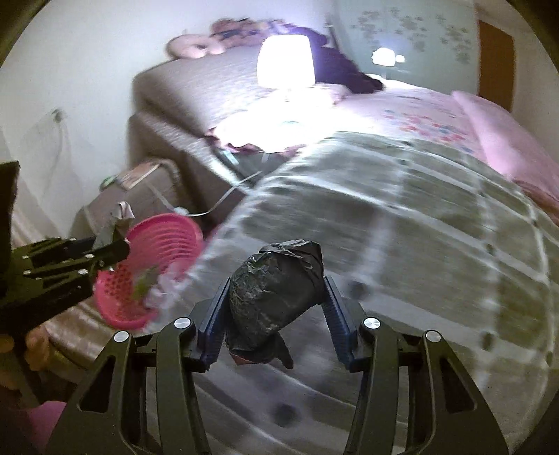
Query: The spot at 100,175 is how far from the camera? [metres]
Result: 0.787 m
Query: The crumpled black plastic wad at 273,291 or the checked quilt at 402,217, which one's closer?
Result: The crumpled black plastic wad
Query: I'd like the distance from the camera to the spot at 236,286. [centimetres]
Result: 9.5 cm
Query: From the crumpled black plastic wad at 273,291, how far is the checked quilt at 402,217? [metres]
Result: 0.156 m
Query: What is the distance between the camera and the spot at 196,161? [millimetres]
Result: 780 mm
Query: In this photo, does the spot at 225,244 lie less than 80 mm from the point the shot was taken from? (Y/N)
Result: N
